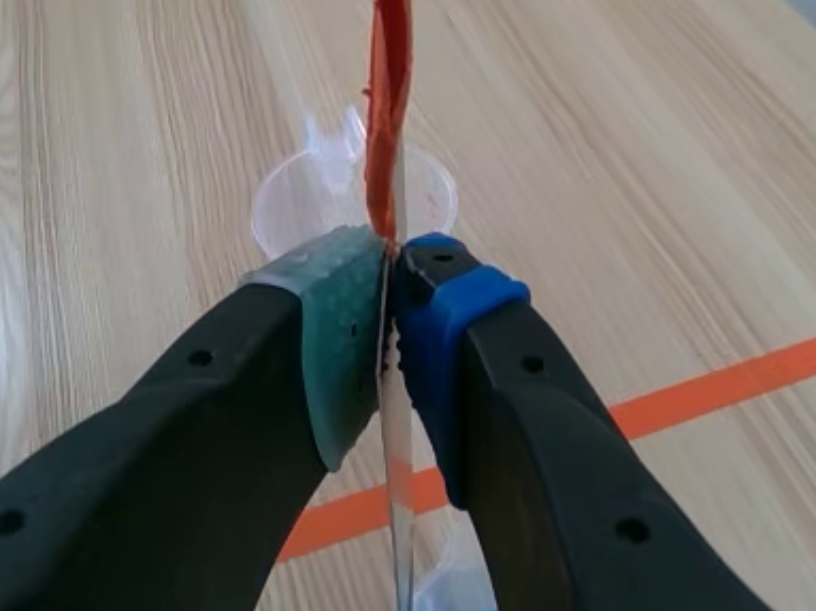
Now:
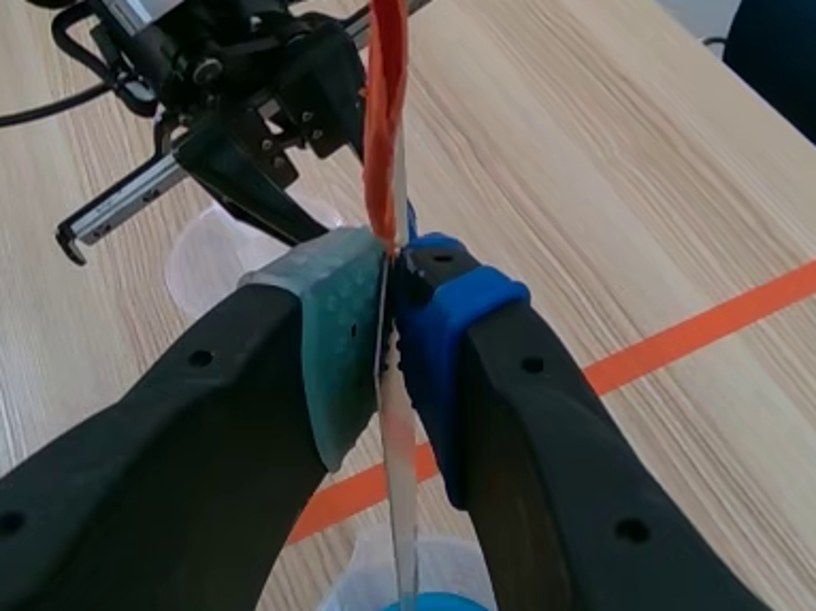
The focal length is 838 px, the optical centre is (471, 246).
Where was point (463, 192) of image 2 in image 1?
[570, 175]
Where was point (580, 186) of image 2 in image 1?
[700, 181]
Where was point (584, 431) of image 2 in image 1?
on the gripper
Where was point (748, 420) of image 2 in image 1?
out of view
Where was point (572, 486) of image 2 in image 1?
on the gripper
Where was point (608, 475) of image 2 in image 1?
on the gripper
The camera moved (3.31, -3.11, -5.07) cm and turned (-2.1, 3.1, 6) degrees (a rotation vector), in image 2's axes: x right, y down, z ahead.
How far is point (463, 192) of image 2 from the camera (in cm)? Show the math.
In image 1: (570, 175)
Lens distortion: small
Without the rotation = (570, 175) rotated by (2.1, -3.1, -6) degrees = (515, 137)
Shift in y = 137 - 192 = -55 px
Pixels from centre = 137 - 246 = -109 px
Depth = (focal length * move down - pixels from centre * move ahead) / shift = (838 * (-3.11) - (-109) * (-5.07)) / (-55) = (-2606.18 - 552.63) / (-55) = -3158.81 / (-55) = 57.4 cm
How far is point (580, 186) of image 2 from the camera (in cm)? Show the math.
In image 1: (700, 181)
Lens distortion: small
Without the rotation = (700, 181) rotated by (2.1, -3.1, -6) degrees = (643, 130)
Shift in x = 643 - 580 = 63 px
Pixels from centre = 643 - 471 = 172 px
Depth = (focal length * move right - pixels from centre * move ahead) / shift = (838 * 3.31 - 172 * (-5.07)) / 63 = (2773.78 - (-872.04)) / 63 = 3645.82 / 63 = 57.9 cm
